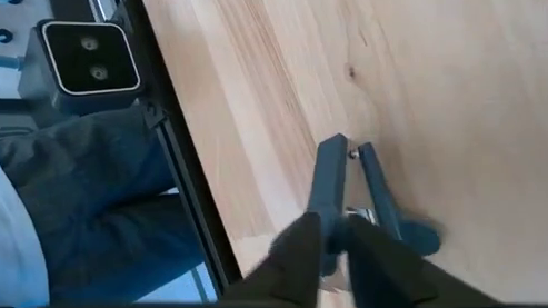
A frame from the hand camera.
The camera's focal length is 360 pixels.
Is the grey-blue stapler located at (376,196) located more distant from the camera compared to the surface at (385,269)? Return a boolean.

true

For the surface at (52,55) and the surface at (477,167), how much farther from the camera is the first?

0.091 m

Can you tell me which is farther away, the surface at (436,15) or the surface at (304,158)?

the surface at (304,158)

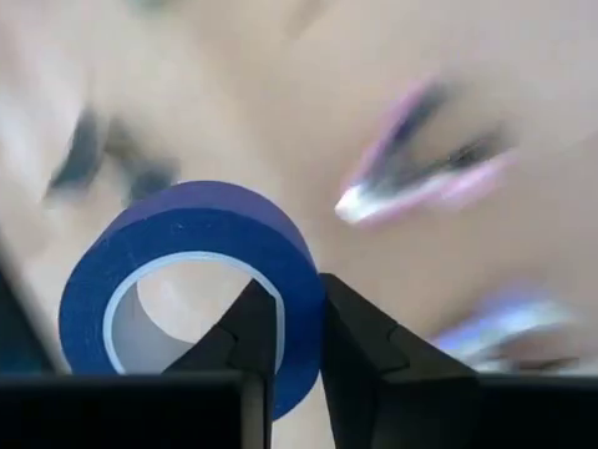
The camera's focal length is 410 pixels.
Is the surface at (162,250) located more distant from the camera compared to the surface at (259,21)? Return a boolean.

false

For the surface at (408,304) and the blue-purple tape roll located at (173,237), how much farther from the camera is the first?

0.097 m

Can you tell me which is farther away, the surface at (168,35) or the surface at (0,196)?

the surface at (0,196)

